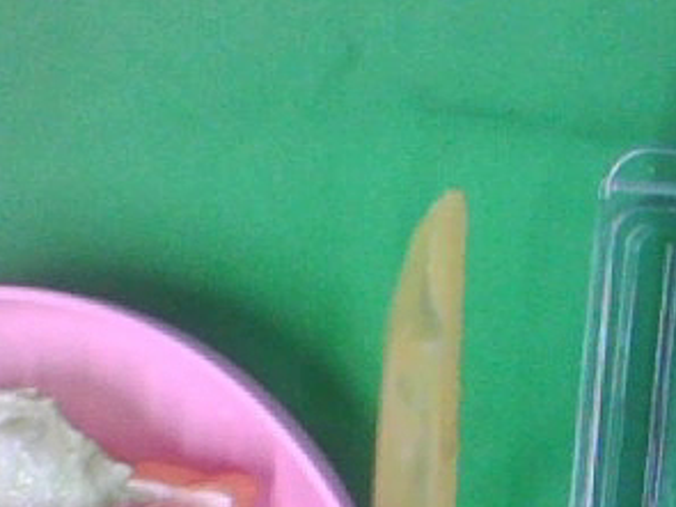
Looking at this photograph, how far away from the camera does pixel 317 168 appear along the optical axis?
1.035ft

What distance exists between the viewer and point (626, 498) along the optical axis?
0.291 metres

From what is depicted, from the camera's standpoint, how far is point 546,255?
29.6 centimetres

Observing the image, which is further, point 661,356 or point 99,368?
point 99,368

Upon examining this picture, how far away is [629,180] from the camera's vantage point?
0.951 feet

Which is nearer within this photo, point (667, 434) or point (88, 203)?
point (667, 434)

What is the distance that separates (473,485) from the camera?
30.1cm

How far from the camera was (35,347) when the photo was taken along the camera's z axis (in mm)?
324

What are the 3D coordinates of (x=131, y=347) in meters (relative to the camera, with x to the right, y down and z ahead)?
(-0.057, 0.026, 0.317)

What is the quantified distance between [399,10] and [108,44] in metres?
0.084

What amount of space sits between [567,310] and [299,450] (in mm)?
78

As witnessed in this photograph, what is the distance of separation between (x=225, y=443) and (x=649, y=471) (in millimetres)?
113

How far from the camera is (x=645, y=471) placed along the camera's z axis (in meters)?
0.290

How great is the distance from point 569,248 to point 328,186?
6.8cm

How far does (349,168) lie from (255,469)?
0.281 feet

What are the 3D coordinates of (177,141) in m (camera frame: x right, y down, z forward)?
(-0.045, -0.031, 0.325)

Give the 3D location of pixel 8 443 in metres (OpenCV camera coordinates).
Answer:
(-0.088, 0.051, 0.305)

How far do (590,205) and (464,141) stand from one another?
3.7 cm

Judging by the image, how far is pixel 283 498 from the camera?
30.8 cm

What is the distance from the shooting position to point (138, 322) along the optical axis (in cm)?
29.5
